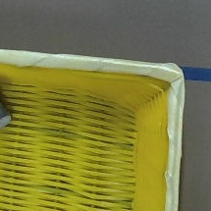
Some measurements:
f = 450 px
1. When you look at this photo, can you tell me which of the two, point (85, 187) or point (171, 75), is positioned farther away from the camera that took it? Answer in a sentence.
Point (85, 187) lies farther out.
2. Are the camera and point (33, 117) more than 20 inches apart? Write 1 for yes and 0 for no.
0
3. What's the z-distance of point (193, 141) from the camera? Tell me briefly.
Estimated at 13.6 inches.
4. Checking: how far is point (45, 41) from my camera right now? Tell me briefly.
14.6 inches or so.
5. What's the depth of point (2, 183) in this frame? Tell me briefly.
14.8 inches from the camera.
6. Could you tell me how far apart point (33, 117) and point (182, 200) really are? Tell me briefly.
approx 5.3 inches
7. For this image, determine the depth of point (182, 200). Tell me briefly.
13.7 inches from the camera.
